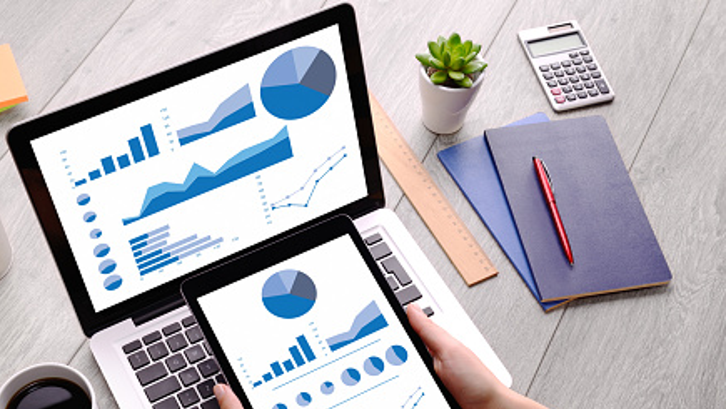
true width of the blue notebook near (491,199)	0.11 m.
farther from camera (the tablet near (326,369) vs the blue notebook near (491,199))	The blue notebook.
the dark purple notebook near (579,207) width across	0.12 m.
the wooden ruler near (429,201) width estimate	0.03 m.
